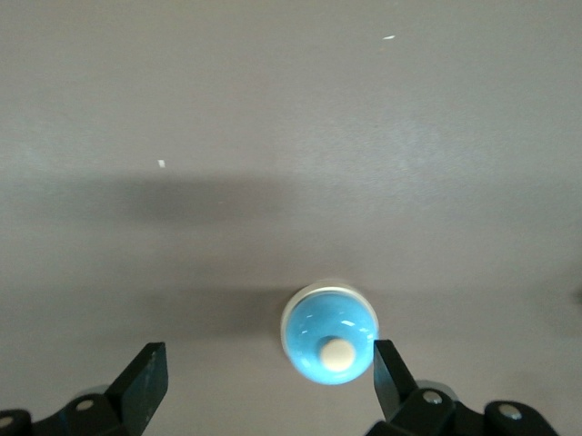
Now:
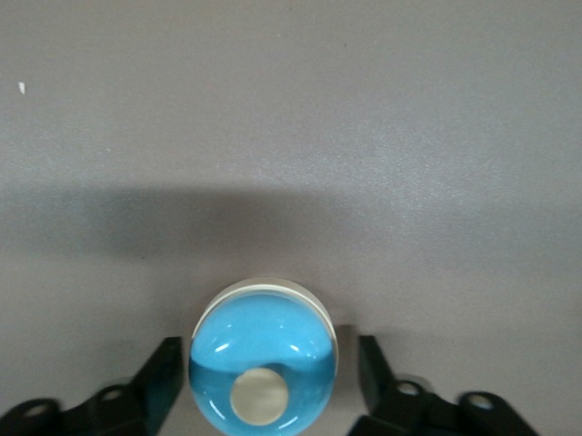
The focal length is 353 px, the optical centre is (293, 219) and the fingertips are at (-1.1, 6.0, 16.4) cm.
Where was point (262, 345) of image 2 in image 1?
[334, 325]
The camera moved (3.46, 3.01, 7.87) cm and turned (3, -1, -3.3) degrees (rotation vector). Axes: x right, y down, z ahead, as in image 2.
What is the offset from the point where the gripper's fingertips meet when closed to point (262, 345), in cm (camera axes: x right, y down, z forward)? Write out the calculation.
Same point in image 1: (334, 325)
Lens distortion: small
Without the rotation = (334, 325) rotated by (-3, 1, 3.3) degrees = (334, 348)
Disparity in x = 334 - 262 = 72 px
Pixels from centre = 334 - 293 = 41 px
Depth = (focal length · move right - pixels from centre · move ahead) / disparity = (353 · 3.46 - 41 · 7.87) / 72 = (1221.38 - 322.67) / 72 = 898.71 / 72 = 12.5 cm
Right of the camera = (x - centre x) · depth / focal length = (262 - 293) · 12.5 / 353 = -1.1 cm
Down from the camera = (y - centre y) · depth / focal length = (345 - 219) · 12.5 / 353 = 4.5 cm
From the fingertips = (right, down, depth) - fingertips = (-1.1, 4.5, 12.5) - (-1.1, 6.0, 16.4) = (0.0, -1.5, -3.9) cm
If I closed now, would that point be between the fingertips? no
